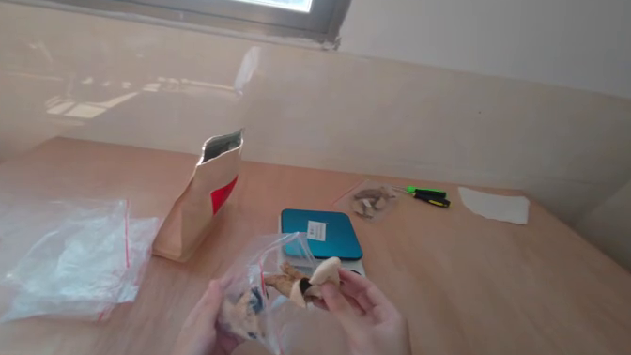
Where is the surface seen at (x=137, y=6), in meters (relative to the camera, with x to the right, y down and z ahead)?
(-0.334, -0.426, 0.485)

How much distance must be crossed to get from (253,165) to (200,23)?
433 millimetres

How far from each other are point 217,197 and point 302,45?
0.423m

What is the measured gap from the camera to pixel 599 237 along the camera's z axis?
0.954 metres

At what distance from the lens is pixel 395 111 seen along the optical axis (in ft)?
2.250

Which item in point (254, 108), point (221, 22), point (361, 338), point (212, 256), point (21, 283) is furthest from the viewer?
point (254, 108)

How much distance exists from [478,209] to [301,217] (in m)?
0.436

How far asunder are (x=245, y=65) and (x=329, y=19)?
84.0 centimetres

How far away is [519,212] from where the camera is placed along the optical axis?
76.1 centimetres

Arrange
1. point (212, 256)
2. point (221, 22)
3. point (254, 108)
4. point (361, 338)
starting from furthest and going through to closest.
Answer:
1. point (254, 108)
2. point (221, 22)
3. point (212, 256)
4. point (361, 338)

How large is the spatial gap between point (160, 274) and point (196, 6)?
0.608 m

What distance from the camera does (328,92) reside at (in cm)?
67.7

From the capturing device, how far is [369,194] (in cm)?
69.8

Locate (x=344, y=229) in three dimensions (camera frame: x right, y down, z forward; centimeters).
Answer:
(4.9, 11.9, 55.2)

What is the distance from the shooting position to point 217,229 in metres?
0.530

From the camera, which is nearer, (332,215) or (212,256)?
(212,256)

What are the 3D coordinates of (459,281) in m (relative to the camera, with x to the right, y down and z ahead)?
(0.229, 0.220, 0.545)

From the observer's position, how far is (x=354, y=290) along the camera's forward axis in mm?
326

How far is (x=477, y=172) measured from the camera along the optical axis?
0.787 metres

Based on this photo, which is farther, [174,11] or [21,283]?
[174,11]

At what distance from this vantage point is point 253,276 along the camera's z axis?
0.980 ft

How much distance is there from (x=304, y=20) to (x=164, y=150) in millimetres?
522
